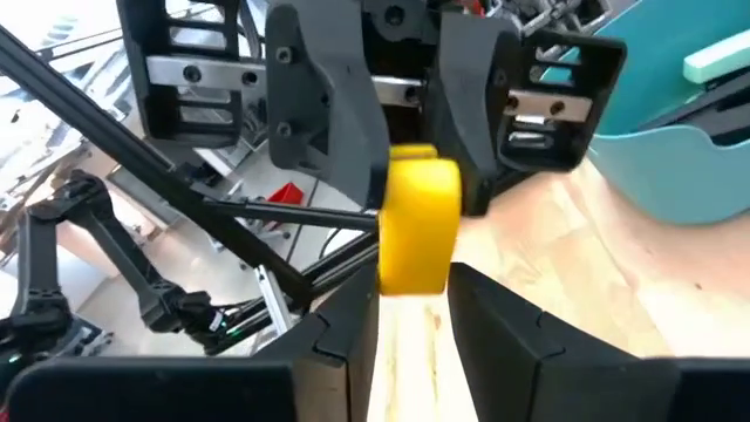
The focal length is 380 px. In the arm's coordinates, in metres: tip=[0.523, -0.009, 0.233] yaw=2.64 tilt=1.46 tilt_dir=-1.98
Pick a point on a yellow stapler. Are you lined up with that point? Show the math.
Yellow stapler: pixel (417, 223)
Going straight down, the gripper lands at: (414, 278)
Gap right in the picture: about 0.015 m
Gap up in the picture: about -0.010 m (measured in the arm's xy plane; from this camera angle, the point appears above the landing spot)
Picture right, in the arm's axes = (cos(yaw), sin(yaw)) = (cos(2.64), sin(2.64)) = (-0.877, 0.481)
Picture up, in the arm's axes = (-sin(yaw), cos(yaw)) = (-0.481, -0.877)
Move = gap right * picture right + gap up * picture up = 0.015 * (-0.877, 0.481) + (-0.010) * (-0.481, -0.877) = (-0.008, 0.016) m
New position = tip + move = (0.523, -0.009) + (-0.008, 0.016) = (0.515, 0.007) m
Distance to move = sqrt((-0.008)^2 + 0.016^2) = 0.018 m
Lined up (within 0.02 m)? 0.018 < 0.02, so yes
